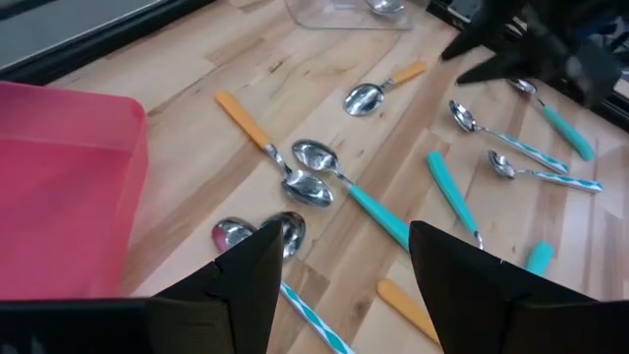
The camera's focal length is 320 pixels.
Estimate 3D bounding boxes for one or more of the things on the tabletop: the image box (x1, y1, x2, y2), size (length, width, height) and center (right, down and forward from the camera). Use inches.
spoon with orange handle: [215, 91, 333, 207]; [7.4, 1.3, 0.7]; [-2.1, -1.3, 13.8] in

